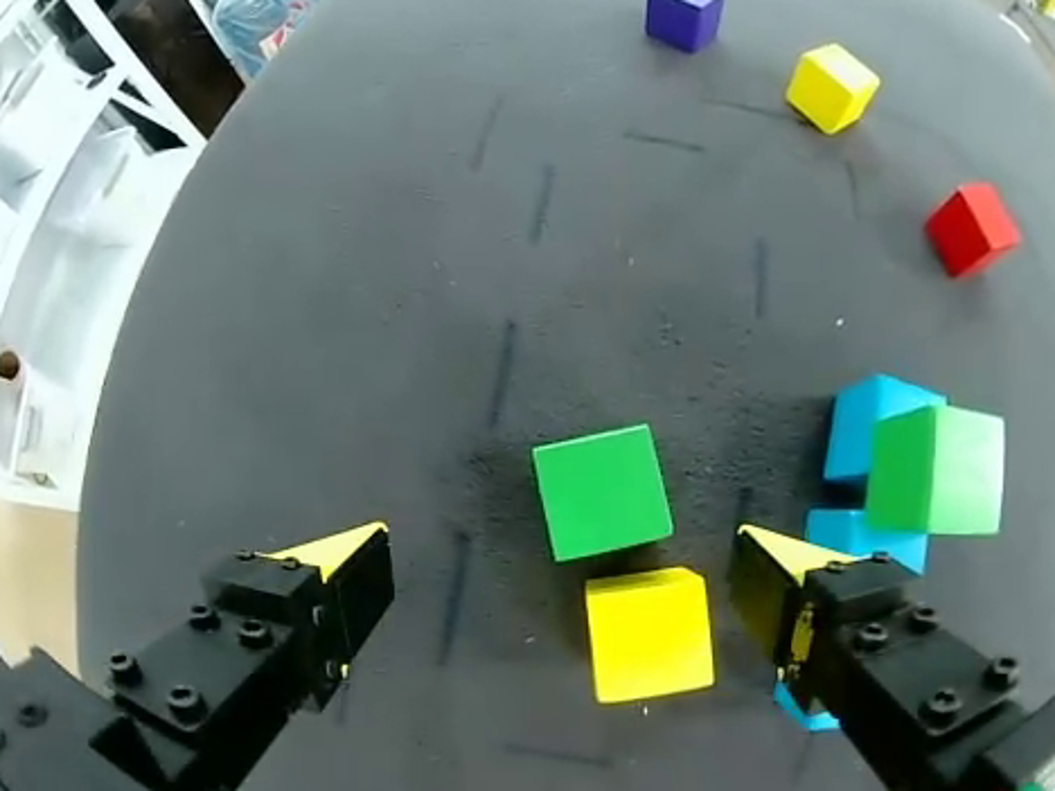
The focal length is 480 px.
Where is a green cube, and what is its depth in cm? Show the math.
Position in the image: (600, 490)
Opposite edges: (541, 506), (664, 480)
Size in pixels = √((664 − 541)² + (506 − 480)²) = 126 px
True size ≈ 3.1 cm
Distance = focal length × true size ÷ size in pixels = 480 × 3.1 ÷ 126 = 11.8 cm
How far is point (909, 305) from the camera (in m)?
0.154
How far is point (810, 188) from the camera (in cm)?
17.1
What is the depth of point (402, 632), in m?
0.130
